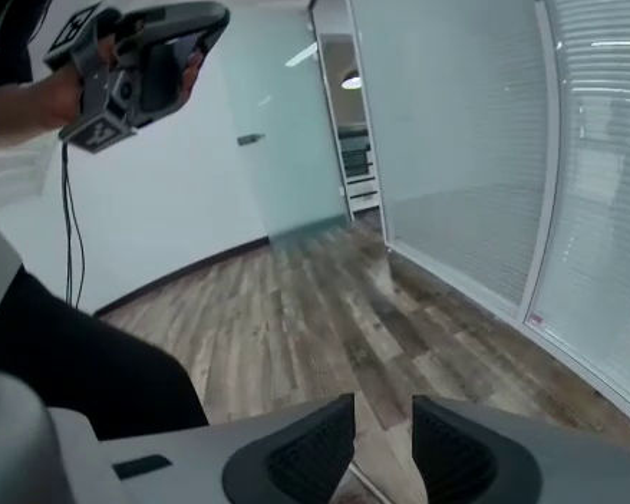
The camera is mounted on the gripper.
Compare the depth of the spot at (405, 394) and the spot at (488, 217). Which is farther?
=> Of the spot at (405, 394) and the spot at (488, 217), the one with the larger depth is the spot at (488, 217).
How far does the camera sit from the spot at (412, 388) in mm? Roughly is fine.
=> Judging by eye, the spot at (412, 388) is 514 mm from the camera.
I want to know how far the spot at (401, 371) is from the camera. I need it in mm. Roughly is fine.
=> The photo places the spot at (401, 371) at a depth of 585 mm.
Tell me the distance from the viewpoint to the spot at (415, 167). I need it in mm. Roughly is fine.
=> In camera coordinates, the spot at (415, 167) has a depth of 953 mm.
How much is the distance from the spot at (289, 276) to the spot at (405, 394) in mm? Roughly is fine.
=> Straight-line distance, the spot at (289, 276) to the spot at (405, 394): 1082 mm.
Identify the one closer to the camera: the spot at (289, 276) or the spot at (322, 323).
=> Between the spot at (289, 276) and the spot at (322, 323), the one that comes first in depth is the spot at (322, 323).
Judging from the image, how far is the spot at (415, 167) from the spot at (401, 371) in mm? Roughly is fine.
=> The spot at (415, 167) and the spot at (401, 371) are 909 mm apart.
